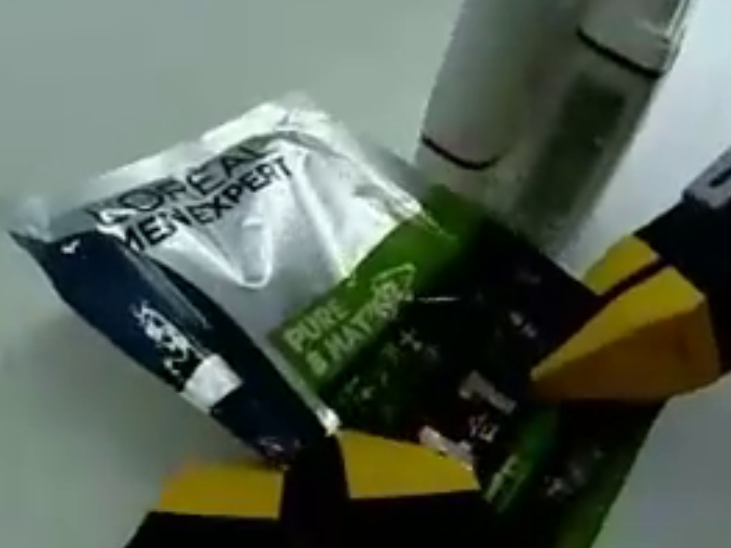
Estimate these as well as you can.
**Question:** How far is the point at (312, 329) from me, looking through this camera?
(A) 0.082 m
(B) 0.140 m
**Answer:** B

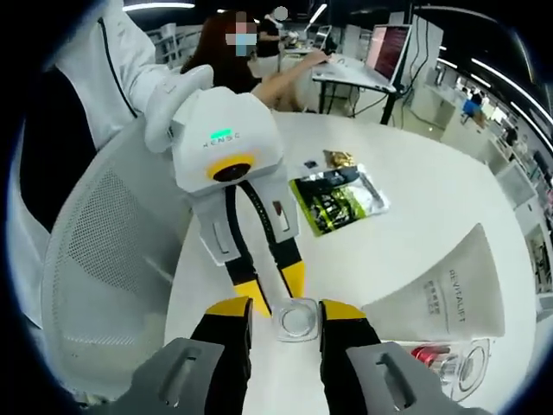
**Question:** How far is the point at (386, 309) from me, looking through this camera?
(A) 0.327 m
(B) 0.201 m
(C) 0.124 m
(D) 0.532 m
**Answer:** C

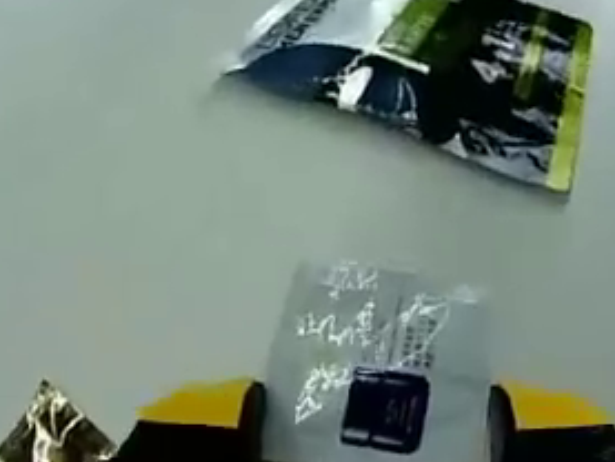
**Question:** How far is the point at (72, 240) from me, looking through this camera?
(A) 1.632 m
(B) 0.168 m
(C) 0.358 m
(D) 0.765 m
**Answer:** B

